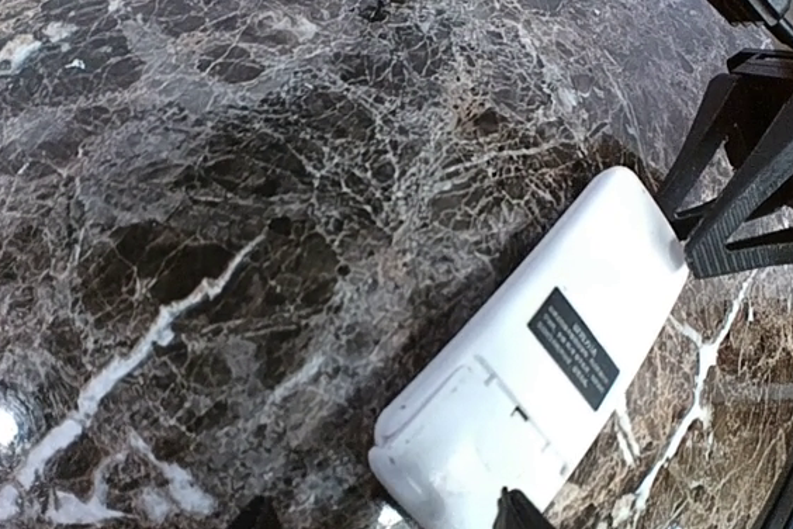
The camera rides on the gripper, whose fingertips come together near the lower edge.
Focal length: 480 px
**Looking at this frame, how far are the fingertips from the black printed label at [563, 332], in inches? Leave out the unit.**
2.8

